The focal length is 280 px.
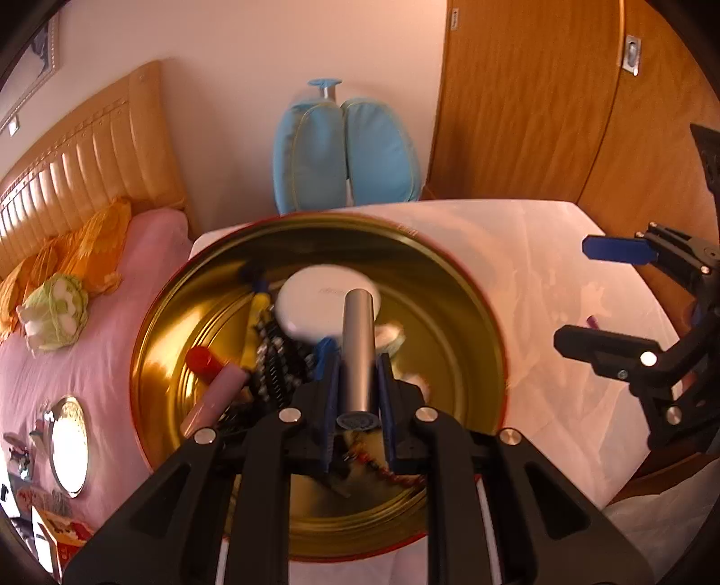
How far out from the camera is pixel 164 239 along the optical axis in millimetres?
724

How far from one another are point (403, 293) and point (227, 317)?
0.188m

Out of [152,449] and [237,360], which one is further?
[237,360]

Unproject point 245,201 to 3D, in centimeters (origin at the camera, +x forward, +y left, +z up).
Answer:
(108.0, 48.4, 40.6)

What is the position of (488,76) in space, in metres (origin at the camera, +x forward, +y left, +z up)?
(0.604, -0.421, 0.708)

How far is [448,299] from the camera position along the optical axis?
0.237 m

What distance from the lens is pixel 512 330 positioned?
0.268 meters

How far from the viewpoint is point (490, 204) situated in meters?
0.436

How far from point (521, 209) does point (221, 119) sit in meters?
1.009

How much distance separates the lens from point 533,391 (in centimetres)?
22.1

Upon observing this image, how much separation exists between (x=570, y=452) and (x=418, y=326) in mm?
213

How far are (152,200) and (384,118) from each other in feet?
2.865

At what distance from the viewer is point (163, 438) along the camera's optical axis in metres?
0.139

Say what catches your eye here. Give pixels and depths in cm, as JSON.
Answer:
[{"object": "open round red tin", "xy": [450, 270], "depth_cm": 21.4}, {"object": "white round case", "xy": [315, 302], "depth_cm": 21.7}, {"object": "red-capped pink tube", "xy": [212, 383], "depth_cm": 18.3}, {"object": "silver metal tube", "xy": [358, 342], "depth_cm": 12.8}]

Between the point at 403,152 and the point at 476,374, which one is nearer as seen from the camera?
the point at 476,374

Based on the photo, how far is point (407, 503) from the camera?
0.162 m

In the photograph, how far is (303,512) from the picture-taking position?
6.23 inches

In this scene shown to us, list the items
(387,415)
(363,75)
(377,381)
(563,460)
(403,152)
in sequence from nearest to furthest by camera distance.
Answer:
(387,415) → (377,381) → (563,460) → (403,152) → (363,75)
